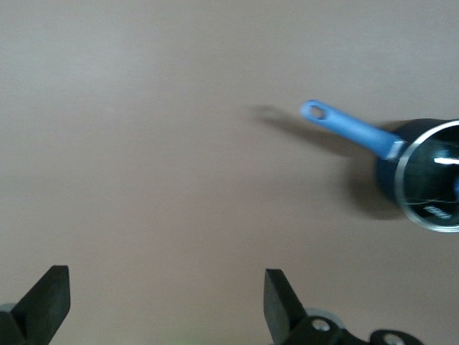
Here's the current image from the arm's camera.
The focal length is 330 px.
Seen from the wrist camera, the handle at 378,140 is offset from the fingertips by 28.6 centimetres right.
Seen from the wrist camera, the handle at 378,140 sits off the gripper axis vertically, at 6.5 centimetres up.
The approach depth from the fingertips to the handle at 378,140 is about 32.1 centimetres.
